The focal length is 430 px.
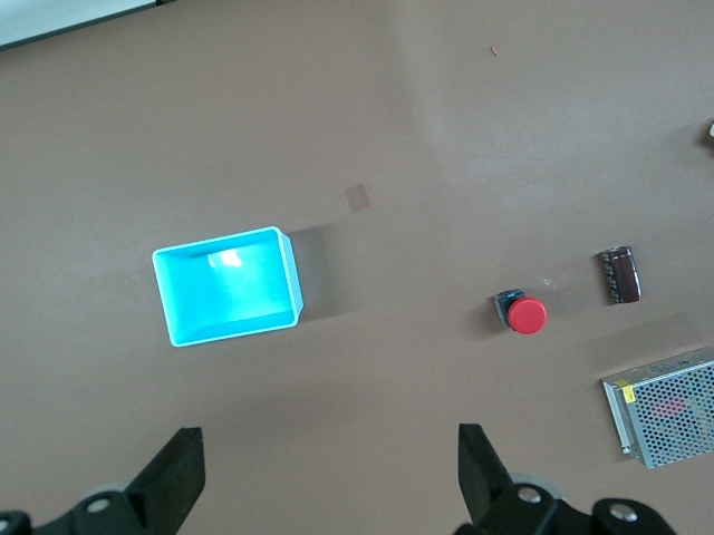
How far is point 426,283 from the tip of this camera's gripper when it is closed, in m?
0.37

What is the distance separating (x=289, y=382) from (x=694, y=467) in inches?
19.60

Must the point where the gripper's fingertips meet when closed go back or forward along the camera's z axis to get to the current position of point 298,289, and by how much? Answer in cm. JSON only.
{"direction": "forward", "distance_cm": 34.9}

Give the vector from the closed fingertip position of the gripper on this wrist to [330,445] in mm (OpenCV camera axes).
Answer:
(-27, 154, 375)

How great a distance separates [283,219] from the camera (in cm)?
52.1

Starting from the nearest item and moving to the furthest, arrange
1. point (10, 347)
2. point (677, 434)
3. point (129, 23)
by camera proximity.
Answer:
1. point (677, 434)
2. point (129, 23)
3. point (10, 347)

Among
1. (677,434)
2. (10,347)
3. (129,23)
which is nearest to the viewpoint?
(677,434)

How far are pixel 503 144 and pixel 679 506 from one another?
1.591 ft

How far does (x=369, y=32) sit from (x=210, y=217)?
11.34 inches

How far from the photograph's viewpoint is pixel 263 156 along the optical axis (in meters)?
0.52

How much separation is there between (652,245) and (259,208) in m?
0.46

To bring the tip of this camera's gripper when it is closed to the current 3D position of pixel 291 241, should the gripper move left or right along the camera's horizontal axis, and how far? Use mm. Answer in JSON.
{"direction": "left", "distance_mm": 73}

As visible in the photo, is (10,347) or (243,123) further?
(10,347)

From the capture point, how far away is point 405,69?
1.634 feet

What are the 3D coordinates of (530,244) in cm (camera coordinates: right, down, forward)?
(19.9, -3.3, 50.6)

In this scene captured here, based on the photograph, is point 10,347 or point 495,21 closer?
point 495,21

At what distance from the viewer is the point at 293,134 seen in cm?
51.2

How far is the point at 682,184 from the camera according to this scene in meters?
0.49

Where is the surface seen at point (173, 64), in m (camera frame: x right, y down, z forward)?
(-0.224, -0.250, 0.514)

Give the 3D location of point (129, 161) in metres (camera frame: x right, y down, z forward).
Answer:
(-0.283, -0.137, 0.527)

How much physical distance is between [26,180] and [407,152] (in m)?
0.48

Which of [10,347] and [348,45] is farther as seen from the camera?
[10,347]

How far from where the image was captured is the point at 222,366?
540mm

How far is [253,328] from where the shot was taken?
18.72 inches

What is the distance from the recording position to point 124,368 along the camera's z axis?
0.55 metres

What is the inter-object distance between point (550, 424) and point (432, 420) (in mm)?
143

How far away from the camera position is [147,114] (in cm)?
52.1
